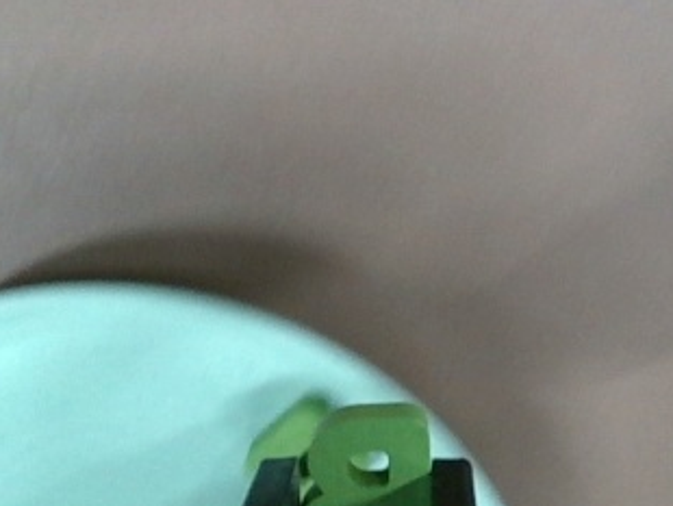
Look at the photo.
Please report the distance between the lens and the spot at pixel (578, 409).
21.0 cm
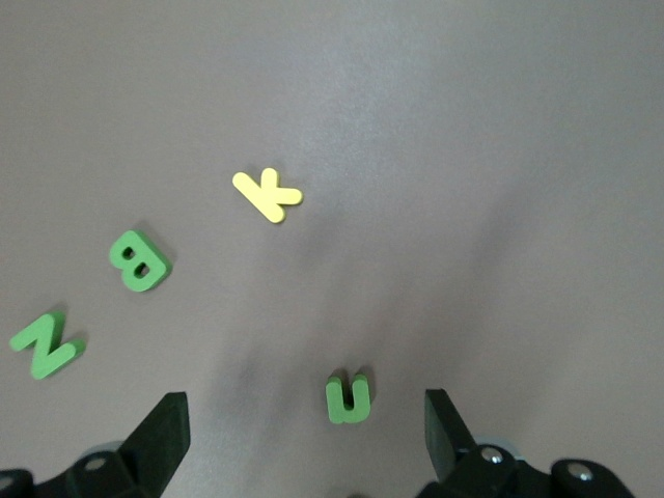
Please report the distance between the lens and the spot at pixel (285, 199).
21.0 cm
